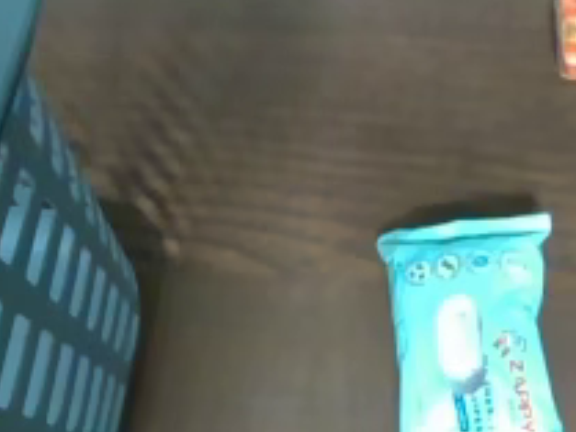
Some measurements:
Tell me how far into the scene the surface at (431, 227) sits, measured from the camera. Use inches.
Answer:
It's roughly 17.3 in from the lens.
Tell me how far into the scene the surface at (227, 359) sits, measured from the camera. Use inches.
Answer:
It's roughly 17.9 in from the lens.
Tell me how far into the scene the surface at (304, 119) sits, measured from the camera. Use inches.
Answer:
It's roughly 19.4 in from the lens.
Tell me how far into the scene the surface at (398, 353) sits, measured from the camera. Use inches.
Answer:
It's roughly 16.6 in from the lens.
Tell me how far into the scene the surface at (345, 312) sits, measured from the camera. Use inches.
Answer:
It's roughly 17.8 in from the lens.
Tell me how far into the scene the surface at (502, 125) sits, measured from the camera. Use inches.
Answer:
It's roughly 18.7 in from the lens.
